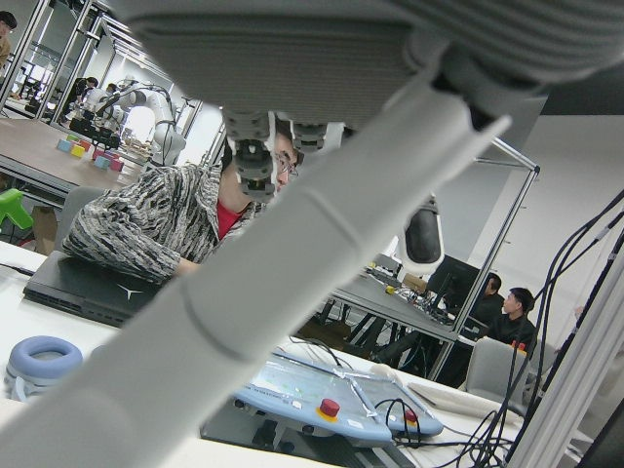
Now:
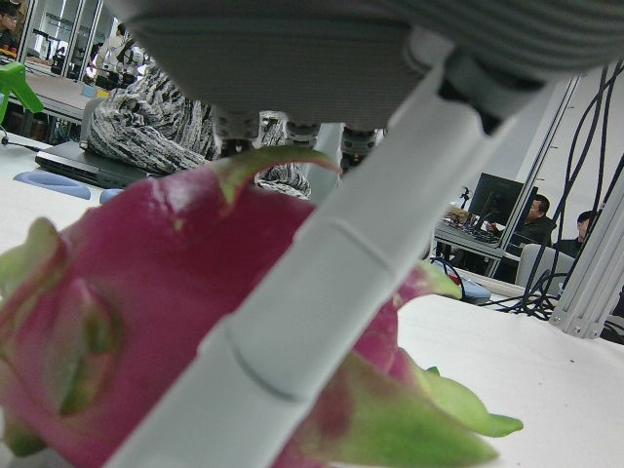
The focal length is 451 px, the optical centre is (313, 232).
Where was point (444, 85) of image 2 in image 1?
on the gripper
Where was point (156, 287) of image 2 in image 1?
out of view
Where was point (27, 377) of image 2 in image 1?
out of view
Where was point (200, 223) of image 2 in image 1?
out of view
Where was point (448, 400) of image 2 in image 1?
out of view
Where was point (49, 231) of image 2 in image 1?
out of view
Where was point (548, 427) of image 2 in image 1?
out of view
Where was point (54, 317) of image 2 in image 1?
out of view
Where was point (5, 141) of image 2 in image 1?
out of view
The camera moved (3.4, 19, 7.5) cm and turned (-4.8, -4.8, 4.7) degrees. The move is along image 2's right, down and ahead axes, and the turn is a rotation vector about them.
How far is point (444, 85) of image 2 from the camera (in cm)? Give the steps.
Match in image 1: it moves with the camera, so can't triangulate
Estimated depth ≈ 6.9 cm
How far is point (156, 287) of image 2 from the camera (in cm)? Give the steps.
Match in image 1: out of view, so can't triangulate
Estimated depth ≈ 9.1 cm
